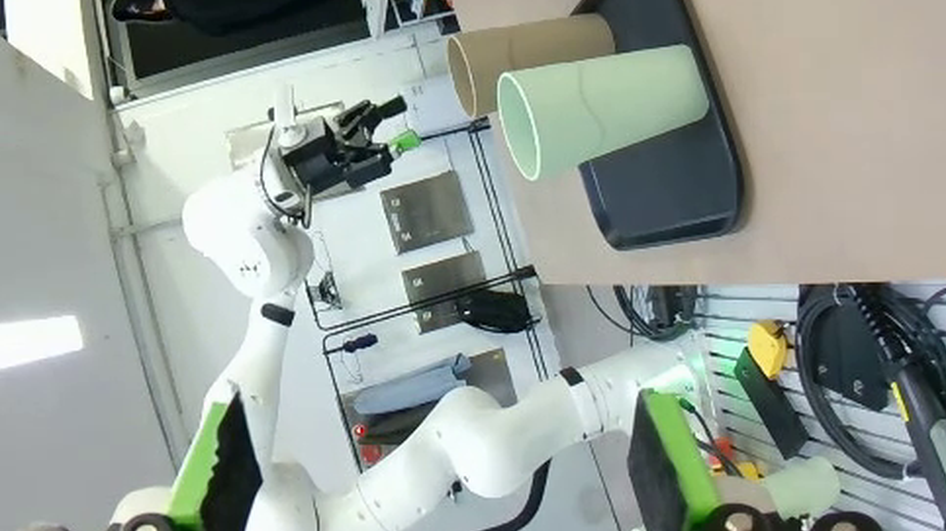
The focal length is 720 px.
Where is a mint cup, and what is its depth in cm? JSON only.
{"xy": [568, 114], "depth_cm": 51.1}
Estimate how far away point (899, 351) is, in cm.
52.3
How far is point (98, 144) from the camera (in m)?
3.909
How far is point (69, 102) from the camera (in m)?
3.559
